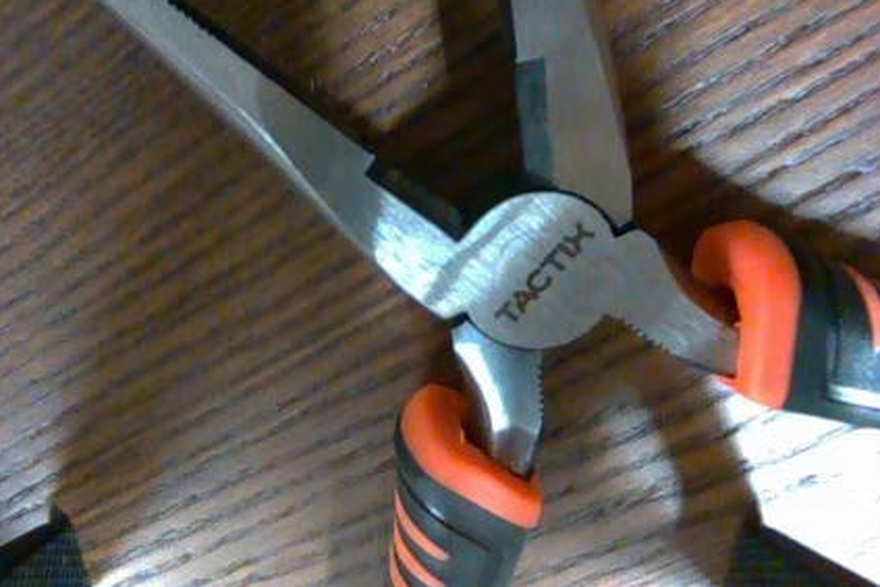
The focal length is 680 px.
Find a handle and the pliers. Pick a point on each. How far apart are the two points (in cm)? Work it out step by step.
Handle: pixel (468, 509), depth ≈ 7.2 cm
Pliers: pixel (829, 345), depth ≈ 6.5 cm
Gap across the image ≈ 3.9 cm
Depth gap = 7.2 - 6.5 = 0.7 cm
Straight-line distance = √(gap across the image² + depth gap²) = √(3.9² + 0.7²) = 4.0 cm
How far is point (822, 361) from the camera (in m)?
0.065
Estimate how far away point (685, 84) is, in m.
0.071
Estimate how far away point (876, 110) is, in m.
0.072
